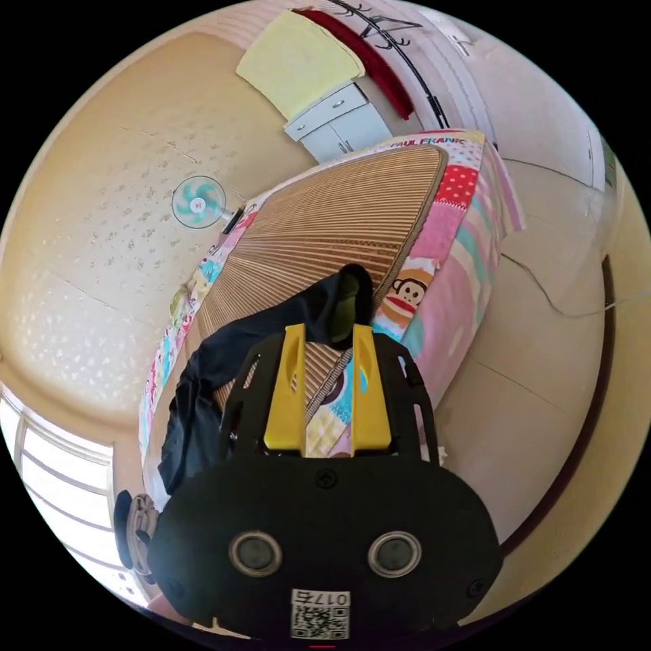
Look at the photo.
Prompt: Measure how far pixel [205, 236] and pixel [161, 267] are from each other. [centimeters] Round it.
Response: I get 44cm.

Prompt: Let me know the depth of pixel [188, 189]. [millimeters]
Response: About 803mm.

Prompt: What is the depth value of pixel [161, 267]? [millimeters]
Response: I'd estimate 1132mm.

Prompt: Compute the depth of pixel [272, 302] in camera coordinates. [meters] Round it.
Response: Estimated at 0.40m.

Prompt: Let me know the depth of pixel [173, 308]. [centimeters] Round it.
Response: 112cm from the camera.

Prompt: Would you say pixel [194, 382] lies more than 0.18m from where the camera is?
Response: Yes

